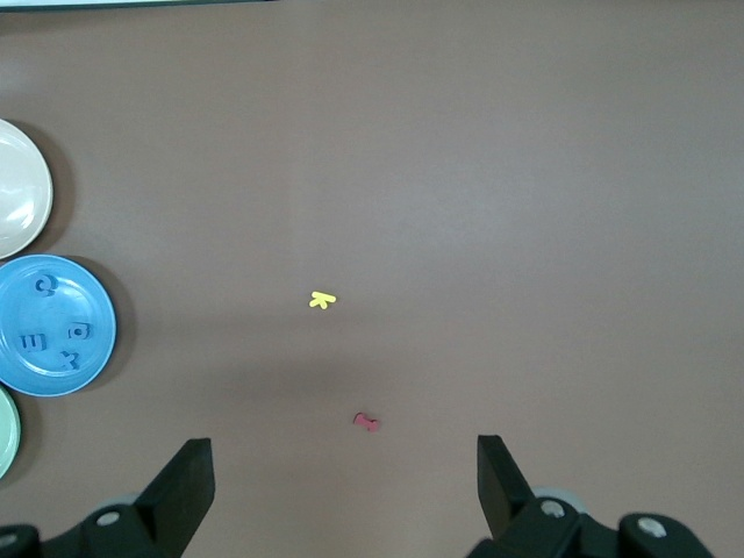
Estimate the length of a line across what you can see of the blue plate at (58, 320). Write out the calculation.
True size: about 19.4 cm
Edge pixels: (58, 257), (58, 395)
Size in the image = 395 - 257 = 138 px
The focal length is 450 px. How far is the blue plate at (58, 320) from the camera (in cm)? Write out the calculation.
Distance from the camera = focal length * true size / size in the image = 450 * 19.4 / 138 = 63.3 cm
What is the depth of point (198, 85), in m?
0.617
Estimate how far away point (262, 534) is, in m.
0.657
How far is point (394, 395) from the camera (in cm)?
63.9
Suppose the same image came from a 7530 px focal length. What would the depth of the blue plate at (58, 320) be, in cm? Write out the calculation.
Distance from the camera = focal length * true size / size in the image = 7530 * 19.4 / 138 = 1058.6 cm
